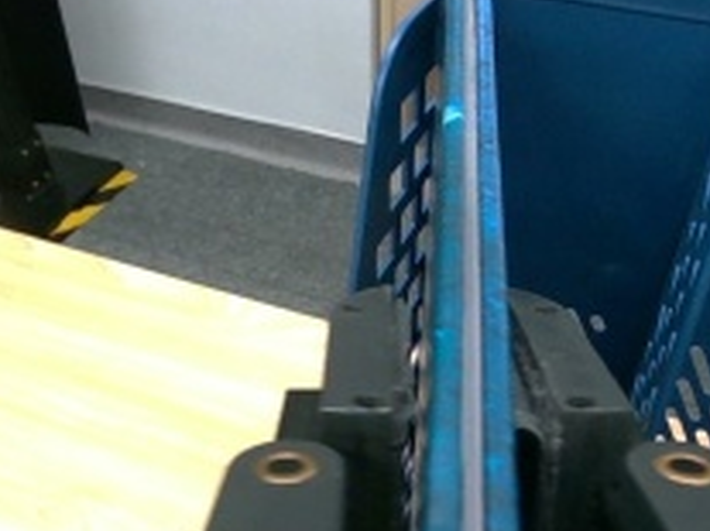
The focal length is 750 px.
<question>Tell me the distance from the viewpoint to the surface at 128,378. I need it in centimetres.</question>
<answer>46.2 centimetres.</answer>
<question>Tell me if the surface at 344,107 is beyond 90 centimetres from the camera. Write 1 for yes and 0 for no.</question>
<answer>1</answer>
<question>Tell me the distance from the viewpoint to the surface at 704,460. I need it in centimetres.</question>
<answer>6.9 centimetres.</answer>
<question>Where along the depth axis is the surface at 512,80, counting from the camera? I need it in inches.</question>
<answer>9.8 inches.</answer>
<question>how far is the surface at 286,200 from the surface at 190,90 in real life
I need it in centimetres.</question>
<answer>38.0 centimetres.</answer>
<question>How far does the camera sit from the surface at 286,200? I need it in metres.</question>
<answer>1.623 metres.</answer>
